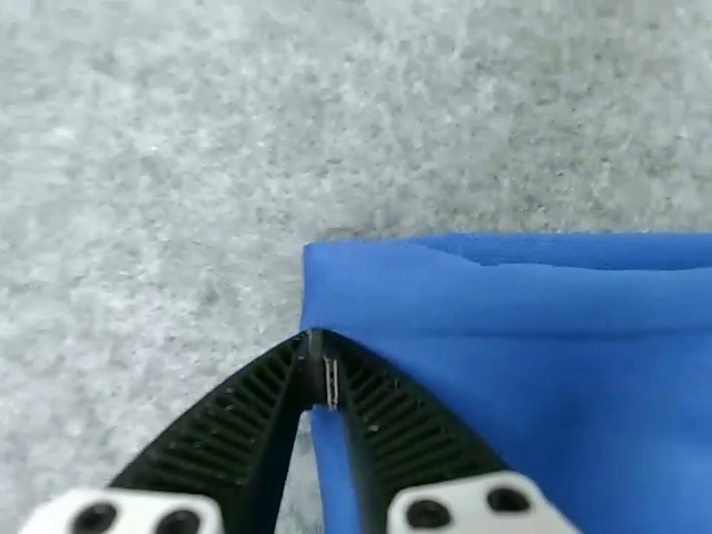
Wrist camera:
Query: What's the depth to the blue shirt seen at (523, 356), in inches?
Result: About 4.4 in.
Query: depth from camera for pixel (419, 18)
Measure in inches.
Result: Around 4.4 in.
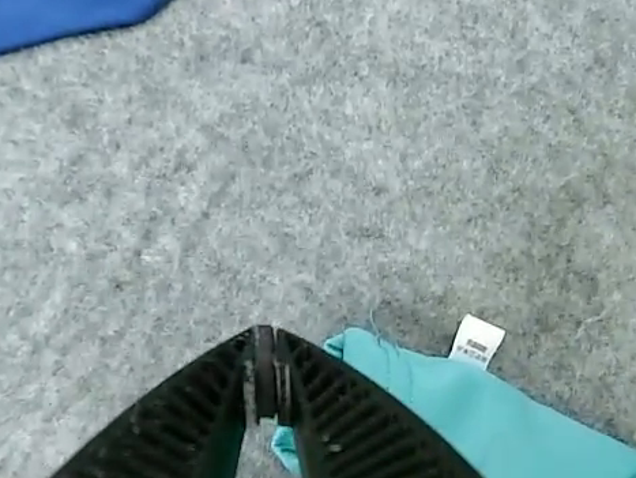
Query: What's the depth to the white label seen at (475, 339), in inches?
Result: About 7.3 in.
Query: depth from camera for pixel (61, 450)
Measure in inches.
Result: Around 6.6 in.
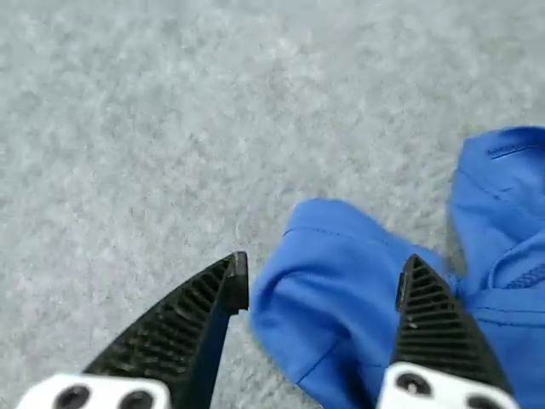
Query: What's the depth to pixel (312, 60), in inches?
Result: About 9.7 in.
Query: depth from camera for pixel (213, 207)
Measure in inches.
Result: Around 8.9 in.
